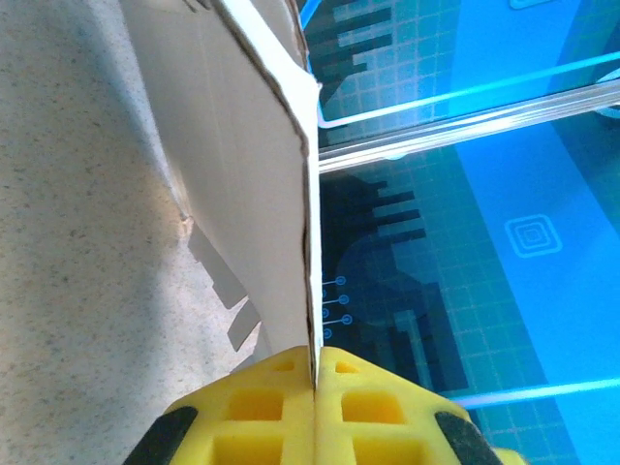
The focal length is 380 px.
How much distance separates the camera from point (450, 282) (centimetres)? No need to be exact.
Roughly 64 cm
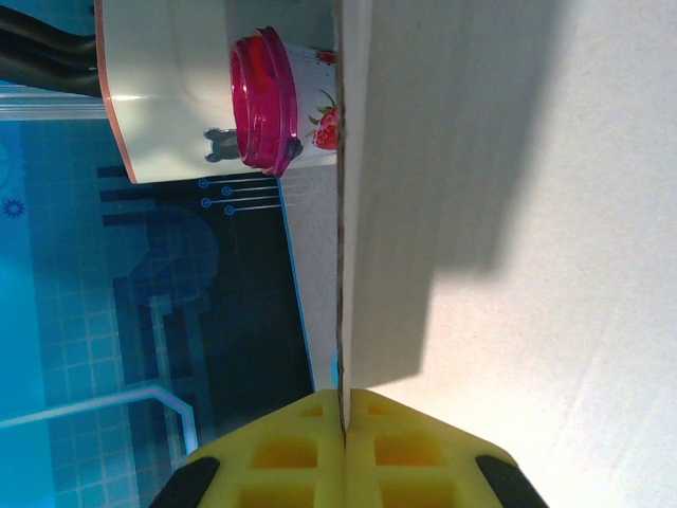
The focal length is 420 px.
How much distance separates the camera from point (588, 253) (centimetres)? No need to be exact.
Roughly 10 cm
